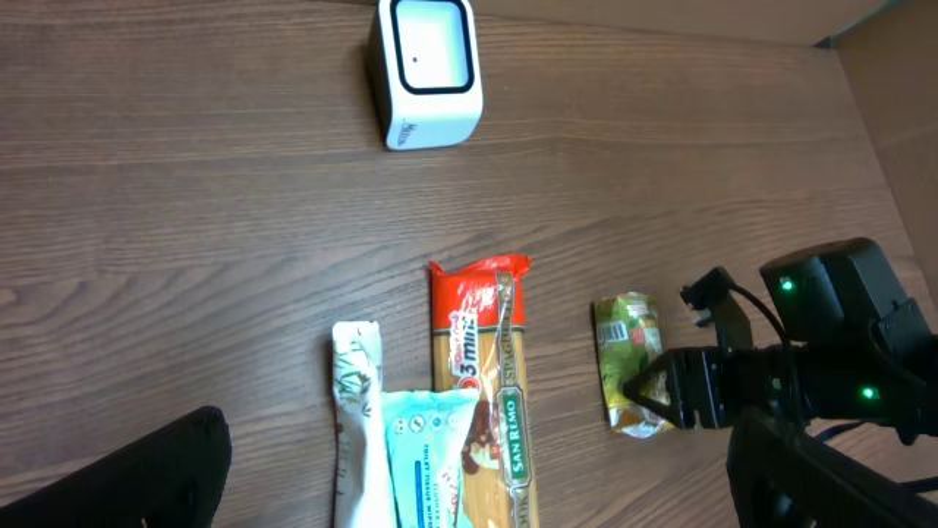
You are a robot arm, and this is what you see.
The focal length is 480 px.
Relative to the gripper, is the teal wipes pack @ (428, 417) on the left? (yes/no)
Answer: Yes.
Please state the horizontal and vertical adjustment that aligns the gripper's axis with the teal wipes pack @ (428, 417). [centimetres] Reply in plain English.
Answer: You'd move 3.3 centimeters left and 20.1 centimeters down.
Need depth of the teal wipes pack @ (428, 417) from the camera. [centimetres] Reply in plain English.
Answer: Depth: 37.6 centimeters.
